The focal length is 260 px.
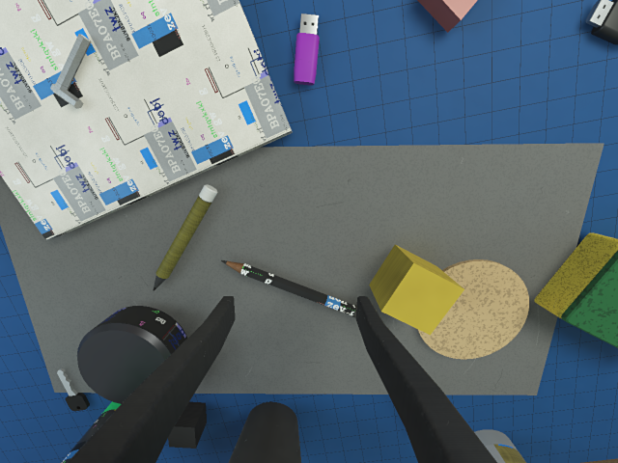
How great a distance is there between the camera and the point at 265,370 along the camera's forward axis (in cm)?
26.0

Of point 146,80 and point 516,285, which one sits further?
point 516,285

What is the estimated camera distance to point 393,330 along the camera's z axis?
0.807 feet

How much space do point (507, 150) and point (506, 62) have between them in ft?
0.208

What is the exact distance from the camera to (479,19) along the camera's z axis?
0.182 meters

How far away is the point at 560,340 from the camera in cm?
24.7

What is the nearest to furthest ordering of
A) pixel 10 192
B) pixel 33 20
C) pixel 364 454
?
pixel 33 20 → pixel 10 192 → pixel 364 454

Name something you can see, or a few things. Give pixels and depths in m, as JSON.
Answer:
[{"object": "cube", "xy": [413, 290], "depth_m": 0.187}, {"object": "coaster", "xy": [481, 311], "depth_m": 0.235}, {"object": "marker", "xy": [184, 233], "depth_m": 0.213}, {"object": "can", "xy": [126, 350], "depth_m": 0.215}, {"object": "block", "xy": [189, 426], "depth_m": 0.248}, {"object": "USB stick", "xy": [306, 50], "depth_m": 0.182}]

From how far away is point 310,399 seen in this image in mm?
270

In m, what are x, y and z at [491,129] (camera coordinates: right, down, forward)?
(0.142, -0.079, 0.201)

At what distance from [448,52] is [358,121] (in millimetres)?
78

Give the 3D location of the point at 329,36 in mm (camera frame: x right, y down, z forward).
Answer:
(15, -141, 186)

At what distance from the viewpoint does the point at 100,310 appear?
24.5cm

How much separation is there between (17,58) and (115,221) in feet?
0.410

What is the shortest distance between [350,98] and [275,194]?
94 mm

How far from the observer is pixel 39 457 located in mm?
298

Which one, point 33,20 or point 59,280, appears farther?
point 59,280

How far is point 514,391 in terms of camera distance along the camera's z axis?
10.31 inches
